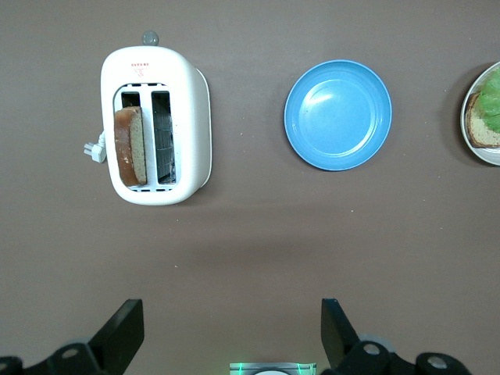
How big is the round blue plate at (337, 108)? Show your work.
True span ≈ 19.7 cm
Edge pixels: (338, 60), (338, 169)
Span in the image = 169 − 60 = 109 px
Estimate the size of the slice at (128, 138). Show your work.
True span ≈ 10.1 cm
Edge pixels: (126, 107), (133, 185)
Span in the image = √((133 − 126)² + (185 − 107)²) = 78 px
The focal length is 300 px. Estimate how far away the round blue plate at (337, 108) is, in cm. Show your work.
Distance from the camera = focal length × true span ÷ span in the image = 300 × 19.7 ÷ 109 = 54.2 cm
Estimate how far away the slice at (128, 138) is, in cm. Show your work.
Distance from the camera = focal length × true span ÷ span in the image = 300 × 10.1 ÷ 78 = 38.8 cm
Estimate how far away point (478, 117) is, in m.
0.560
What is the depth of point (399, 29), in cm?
54.9
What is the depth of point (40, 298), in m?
0.645
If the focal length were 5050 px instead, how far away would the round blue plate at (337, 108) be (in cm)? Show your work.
Distance from the camera = focal length × true span ÷ span in the image = 5050 × 19.7 ÷ 109 = 912.7 cm
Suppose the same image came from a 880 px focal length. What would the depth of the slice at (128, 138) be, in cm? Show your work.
Distance from the camera = focal length × true span ÷ span in the image = 880 × 10.1 ÷ 78 = 113.9 cm
